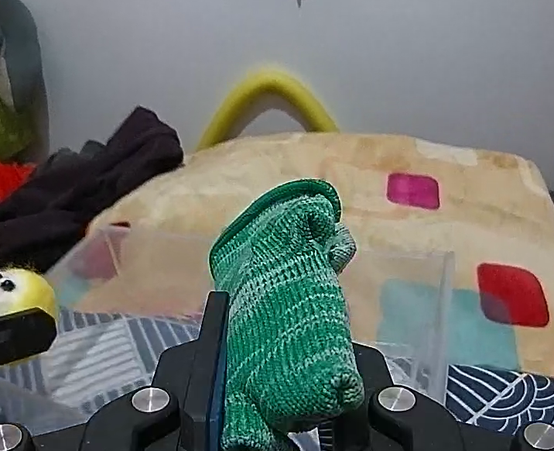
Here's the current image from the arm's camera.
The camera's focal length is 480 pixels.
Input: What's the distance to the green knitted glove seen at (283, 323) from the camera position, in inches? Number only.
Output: 3.5
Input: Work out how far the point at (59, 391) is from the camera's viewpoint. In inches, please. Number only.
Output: 11.8
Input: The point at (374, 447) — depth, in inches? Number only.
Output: 2.9
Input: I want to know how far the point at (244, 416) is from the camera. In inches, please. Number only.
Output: 3.2
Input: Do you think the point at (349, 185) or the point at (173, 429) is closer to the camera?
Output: point at (173, 429)
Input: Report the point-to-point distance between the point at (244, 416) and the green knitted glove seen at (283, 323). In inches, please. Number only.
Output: 0.7
